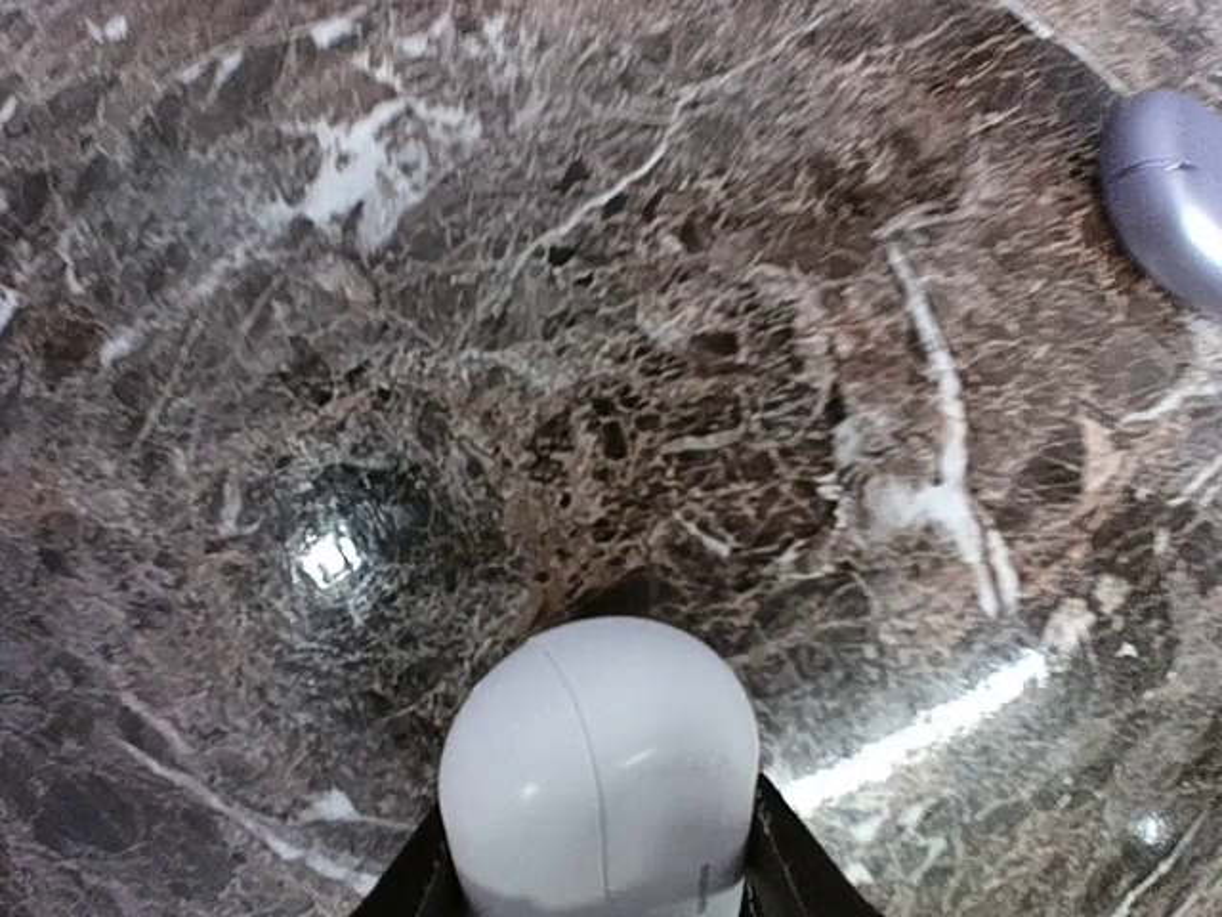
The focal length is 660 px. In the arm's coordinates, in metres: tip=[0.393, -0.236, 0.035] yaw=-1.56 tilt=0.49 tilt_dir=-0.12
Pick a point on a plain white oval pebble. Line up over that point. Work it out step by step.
Plain white oval pebble: at (602, 767)
Where the gripper would land: (610, 808)
Error right in the picture ≈ -0.004 m
Error up in the picture ≈ 0.021 m
Picture right, in the arm's axes = (cos(yaw), sin(yaw)) = (cos(-1.56), sin(-1.56)) = (0.011, -1.000)
Picture up, in the arm's axes = (-sin(yaw), cos(yaw)) = (1.000, 0.011)
Move = error right · picture right + error up · picture up = -0.004 · (0.011, -1.000) + 0.021 · (1.000, 0.011) = (0.021, 0.004) m
Goal = tip + move = (0.393, -0.236) + (0.021, 0.004) = (0.414, -0.232) m
Length of the move = √(0.021² + 0.004²) = 0.021 m
Already lined up (within 0.02 m)? 0.021 ≥ 0.02, so no
